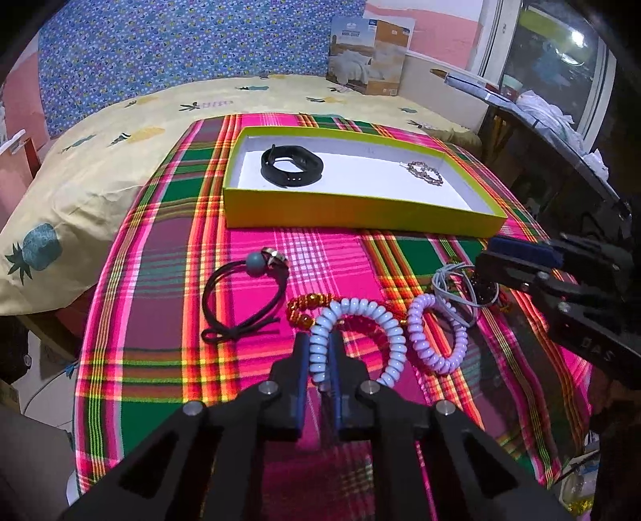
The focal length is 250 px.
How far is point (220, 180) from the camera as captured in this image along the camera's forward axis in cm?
21.5

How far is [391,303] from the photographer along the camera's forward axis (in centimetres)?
15.5

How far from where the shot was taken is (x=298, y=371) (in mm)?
85

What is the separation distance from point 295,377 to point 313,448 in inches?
1.83

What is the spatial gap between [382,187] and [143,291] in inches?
9.38

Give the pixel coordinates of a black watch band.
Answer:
(291, 165)

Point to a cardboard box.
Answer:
(369, 56)

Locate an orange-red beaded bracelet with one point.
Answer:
(309, 305)

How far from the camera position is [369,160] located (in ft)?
0.937

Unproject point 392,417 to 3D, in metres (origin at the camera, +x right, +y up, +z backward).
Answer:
(0.022, -0.041, -0.060)

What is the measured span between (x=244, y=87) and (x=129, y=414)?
4.146 feet

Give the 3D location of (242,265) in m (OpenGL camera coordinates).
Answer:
(-0.048, 0.006, -0.153)

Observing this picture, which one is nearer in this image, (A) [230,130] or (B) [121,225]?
(B) [121,225]

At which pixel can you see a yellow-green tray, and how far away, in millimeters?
(361,209), 176 millimeters

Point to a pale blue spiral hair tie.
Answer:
[361, 321]

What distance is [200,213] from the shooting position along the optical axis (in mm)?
179

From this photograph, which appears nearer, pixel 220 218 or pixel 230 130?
pixel 220 218

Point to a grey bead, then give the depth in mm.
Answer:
(256,263), 147 mm

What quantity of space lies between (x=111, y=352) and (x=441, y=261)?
9.73 inches

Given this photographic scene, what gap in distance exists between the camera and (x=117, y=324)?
11.0 cm

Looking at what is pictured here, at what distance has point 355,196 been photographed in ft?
0.544

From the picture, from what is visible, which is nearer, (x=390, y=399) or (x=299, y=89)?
(x=390, y=399)

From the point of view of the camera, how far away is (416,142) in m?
0.394
